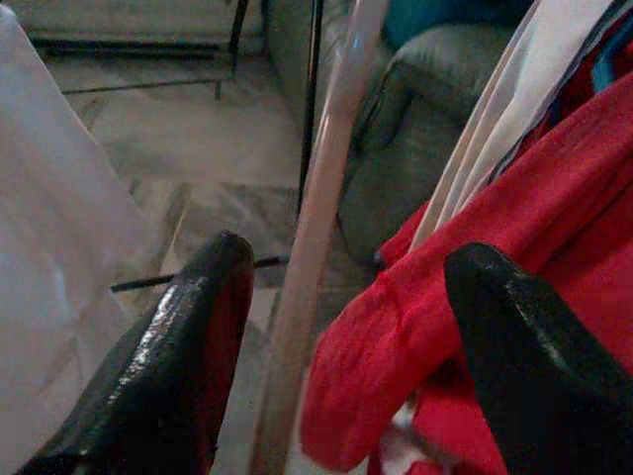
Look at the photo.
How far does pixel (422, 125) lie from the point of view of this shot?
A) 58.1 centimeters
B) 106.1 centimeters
A)
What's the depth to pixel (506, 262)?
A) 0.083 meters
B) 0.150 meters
A)
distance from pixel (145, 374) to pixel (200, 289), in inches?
0.7 inches
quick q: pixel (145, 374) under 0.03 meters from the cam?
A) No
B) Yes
A)
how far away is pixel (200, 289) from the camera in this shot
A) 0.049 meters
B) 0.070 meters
B)
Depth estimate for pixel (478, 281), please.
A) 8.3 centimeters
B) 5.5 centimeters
A)
